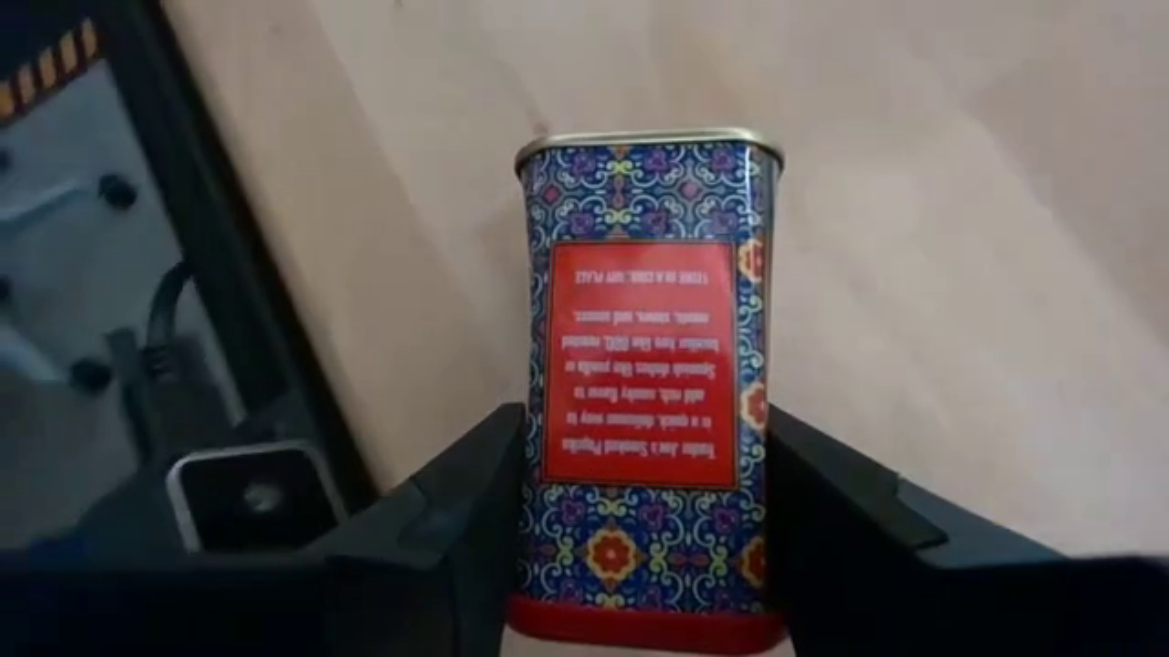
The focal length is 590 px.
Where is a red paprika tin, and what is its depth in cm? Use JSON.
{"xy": [643, 566], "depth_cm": 8.7}
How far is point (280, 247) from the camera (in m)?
0.183
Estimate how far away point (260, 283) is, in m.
0.178
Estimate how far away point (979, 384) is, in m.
0.137
